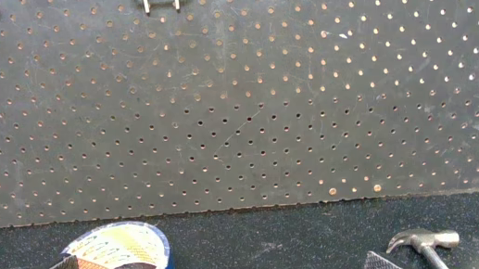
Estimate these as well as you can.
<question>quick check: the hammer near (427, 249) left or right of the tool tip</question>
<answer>Right</answer>
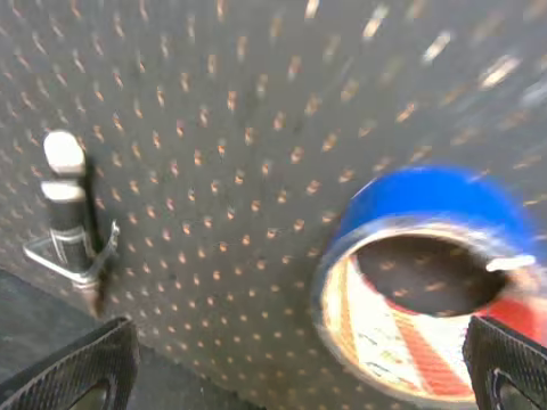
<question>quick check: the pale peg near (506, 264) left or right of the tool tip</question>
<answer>Right</answer>
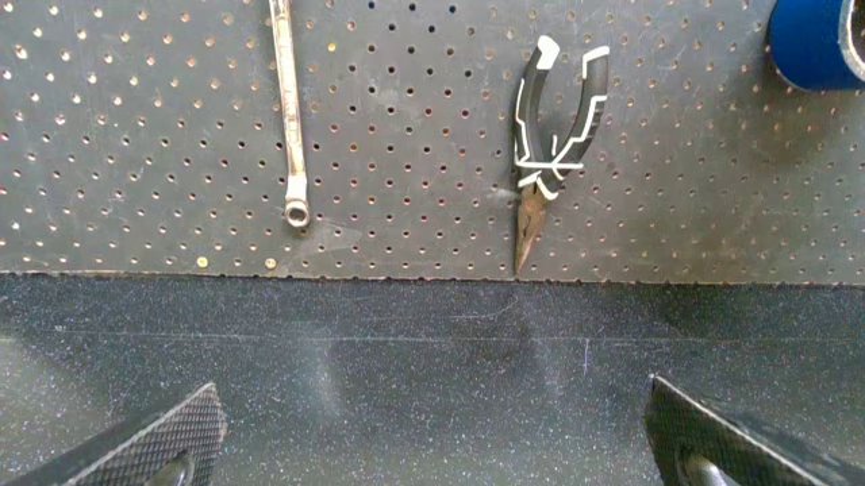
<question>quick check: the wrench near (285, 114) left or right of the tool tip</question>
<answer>Left</answer>
